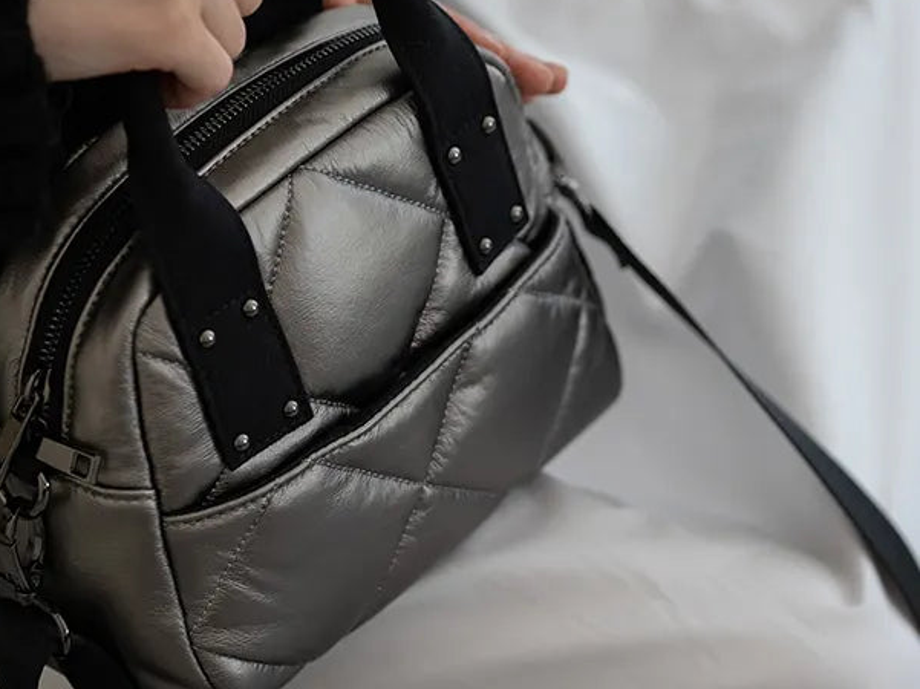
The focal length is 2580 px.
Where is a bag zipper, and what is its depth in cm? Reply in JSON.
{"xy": [112, 247], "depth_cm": 74.9}
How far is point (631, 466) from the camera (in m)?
0.91
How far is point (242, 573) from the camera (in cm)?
76.2
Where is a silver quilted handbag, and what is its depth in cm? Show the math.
Position in the image: (285, 349)
Opposite edges: (88, 628), (484, 58)
Span in pixels = sqrt((484 - 88)^2 + (628 - 58)^2) = 694 px
True span ≈ 20.8 cm
Depth = focal length * true span / span in pixels = 2580 * 20.8 / 694 = 77.3 cm
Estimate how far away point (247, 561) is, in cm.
76.2
